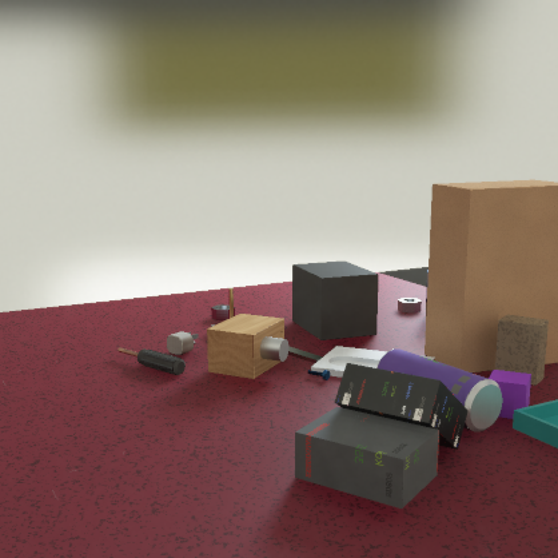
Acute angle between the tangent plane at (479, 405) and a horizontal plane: 89°
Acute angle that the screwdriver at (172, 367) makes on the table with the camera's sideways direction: 40°
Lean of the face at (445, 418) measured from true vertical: 0°
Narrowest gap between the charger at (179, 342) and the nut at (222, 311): 0.145 m
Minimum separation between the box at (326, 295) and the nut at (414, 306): 0.097 m
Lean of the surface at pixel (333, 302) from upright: 0°
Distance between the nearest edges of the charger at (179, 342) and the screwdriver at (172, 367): 0.044 m
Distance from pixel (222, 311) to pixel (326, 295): 0.195 m
